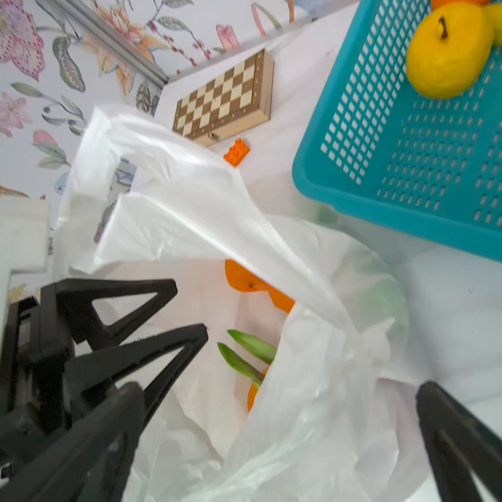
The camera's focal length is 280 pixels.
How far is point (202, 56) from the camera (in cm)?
68.9
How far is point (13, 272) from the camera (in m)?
0.131
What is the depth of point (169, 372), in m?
0.183
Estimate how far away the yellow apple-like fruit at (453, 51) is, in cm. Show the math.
True size ≈ 7.1 cm
Opposite edges: (415, 33), (484, 66)
Size in pixels = √((484 − 415)² + (66 − 33)²) = 76 px
Depth = focal length × true size ÷ size in pixels = 280 × 7.1 ÷ 76 = 26.2 cm
